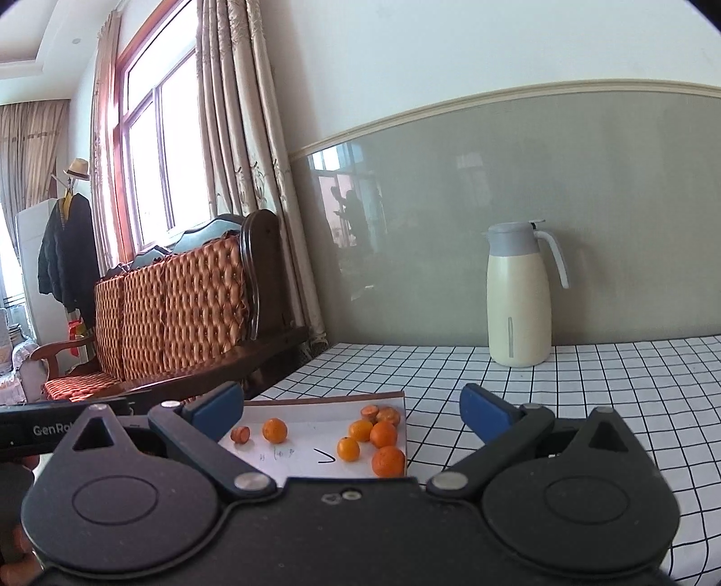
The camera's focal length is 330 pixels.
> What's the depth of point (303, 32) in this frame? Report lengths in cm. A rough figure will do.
78 centimeters.
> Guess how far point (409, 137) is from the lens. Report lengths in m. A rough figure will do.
0.72 meters.
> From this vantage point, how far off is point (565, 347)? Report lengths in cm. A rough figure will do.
Around 61 centimeters.
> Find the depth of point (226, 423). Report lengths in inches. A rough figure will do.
Close to 4 inches.
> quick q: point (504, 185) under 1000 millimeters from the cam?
Yes.
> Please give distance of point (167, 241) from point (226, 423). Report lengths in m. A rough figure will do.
1.43 meters
